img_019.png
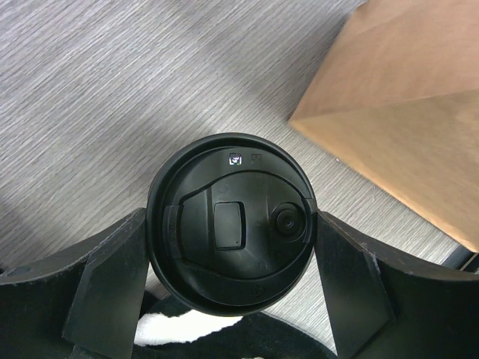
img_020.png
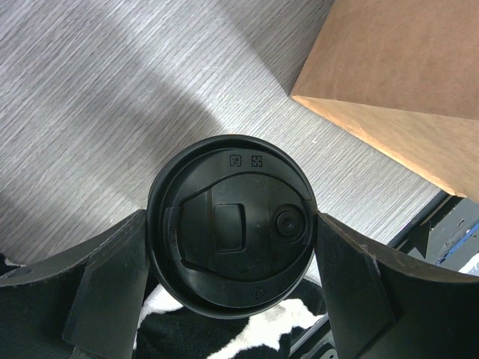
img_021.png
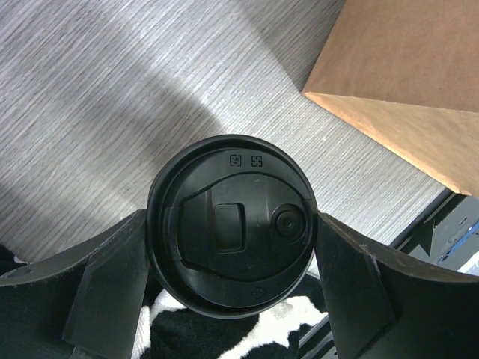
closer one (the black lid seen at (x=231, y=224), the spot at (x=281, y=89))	the black lid seen at (x=231, y=224)
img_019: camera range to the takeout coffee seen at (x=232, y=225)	130 millimetres
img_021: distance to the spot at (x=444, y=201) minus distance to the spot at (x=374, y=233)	54 millimetres
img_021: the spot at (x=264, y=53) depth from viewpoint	216 millimetres
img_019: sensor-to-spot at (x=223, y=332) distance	244 millimetres
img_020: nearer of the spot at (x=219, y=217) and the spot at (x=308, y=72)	the spot at (x=219, y=217)
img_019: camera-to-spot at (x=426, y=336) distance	64 millimetres
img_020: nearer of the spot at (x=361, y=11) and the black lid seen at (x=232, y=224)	the black lid seen at (x=232, y=224)
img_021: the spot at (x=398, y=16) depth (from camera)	162 millimetres
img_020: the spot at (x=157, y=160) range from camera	221 millimetres
